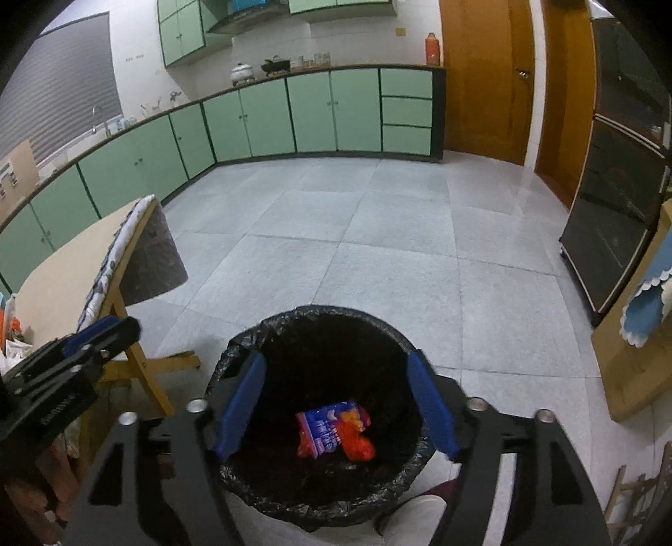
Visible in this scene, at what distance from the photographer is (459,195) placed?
136.5 cm

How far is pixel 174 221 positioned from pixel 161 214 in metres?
1.275

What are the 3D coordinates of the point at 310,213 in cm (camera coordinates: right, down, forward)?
(-13.9, -37.9, 130.1)

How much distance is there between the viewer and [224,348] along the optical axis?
0.755 metres

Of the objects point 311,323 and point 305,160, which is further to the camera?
point 305,160

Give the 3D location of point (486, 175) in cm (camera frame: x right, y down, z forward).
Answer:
(114.9, -85.0, 160.7)

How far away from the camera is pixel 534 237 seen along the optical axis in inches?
40.77

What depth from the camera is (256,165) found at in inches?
82.32

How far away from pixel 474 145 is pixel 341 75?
1408 millimetres

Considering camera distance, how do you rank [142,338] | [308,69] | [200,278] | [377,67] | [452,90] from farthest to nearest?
[452,90] > [308,69] > [377,67] > [200,278] > [142,338]

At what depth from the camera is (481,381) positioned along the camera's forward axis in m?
0.600

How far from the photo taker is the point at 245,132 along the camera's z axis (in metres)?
1.944

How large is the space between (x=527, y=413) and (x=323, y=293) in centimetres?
76.8

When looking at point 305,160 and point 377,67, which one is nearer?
point 377,67

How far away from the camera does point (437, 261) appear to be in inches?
37.64

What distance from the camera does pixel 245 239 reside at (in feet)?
3.891

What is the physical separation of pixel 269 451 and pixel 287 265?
2.414ft
